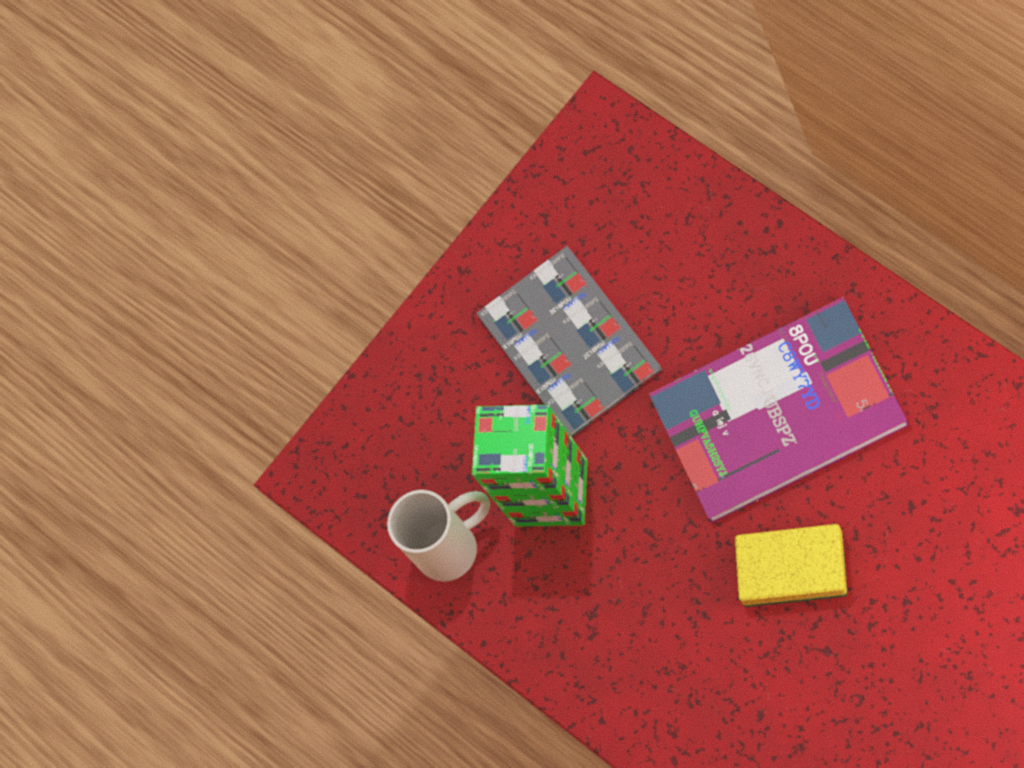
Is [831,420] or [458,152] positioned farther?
[458,152]

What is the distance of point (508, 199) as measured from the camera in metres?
3.511

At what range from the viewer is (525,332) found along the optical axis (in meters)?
3.441

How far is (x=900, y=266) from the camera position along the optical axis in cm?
411.5

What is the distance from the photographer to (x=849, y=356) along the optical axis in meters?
3.340

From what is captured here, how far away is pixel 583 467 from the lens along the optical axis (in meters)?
3.368

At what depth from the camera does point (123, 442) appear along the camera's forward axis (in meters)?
4.298

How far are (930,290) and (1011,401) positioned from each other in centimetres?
80.9

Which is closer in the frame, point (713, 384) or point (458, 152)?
point (713, 384)

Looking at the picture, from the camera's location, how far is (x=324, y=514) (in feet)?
11.285

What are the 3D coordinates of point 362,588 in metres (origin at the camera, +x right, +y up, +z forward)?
(-0.192, -0.262, 4.146)

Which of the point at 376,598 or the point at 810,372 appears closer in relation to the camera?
the point at 810,372

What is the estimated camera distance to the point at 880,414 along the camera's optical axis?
10.862 feet

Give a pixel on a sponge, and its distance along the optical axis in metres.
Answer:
(791, 565), 3.267 metres

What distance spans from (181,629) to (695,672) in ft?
3.591

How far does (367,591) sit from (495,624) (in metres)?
0.809

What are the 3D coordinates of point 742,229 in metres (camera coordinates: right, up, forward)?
(0.245, 0.164, 3.433)

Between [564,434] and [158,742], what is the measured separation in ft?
3.525
